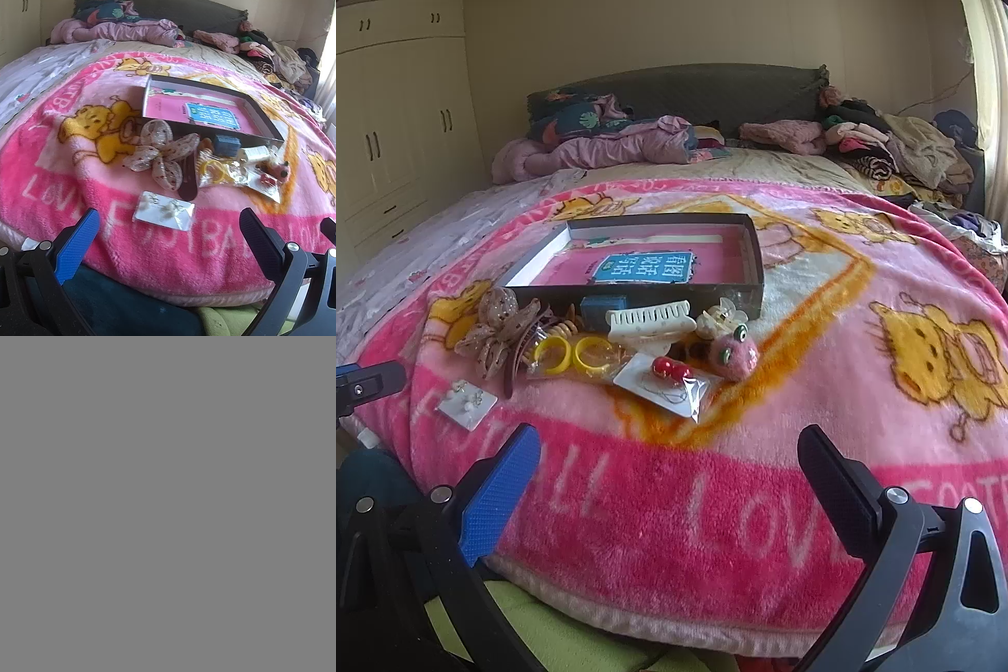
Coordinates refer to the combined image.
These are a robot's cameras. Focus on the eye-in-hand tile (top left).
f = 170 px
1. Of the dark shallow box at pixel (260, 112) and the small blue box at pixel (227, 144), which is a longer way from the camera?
The dark shallow box is further.
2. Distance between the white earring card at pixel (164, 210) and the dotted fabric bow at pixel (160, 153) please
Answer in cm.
I get 8 cm.
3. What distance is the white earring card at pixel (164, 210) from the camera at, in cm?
20 cm from the camera.
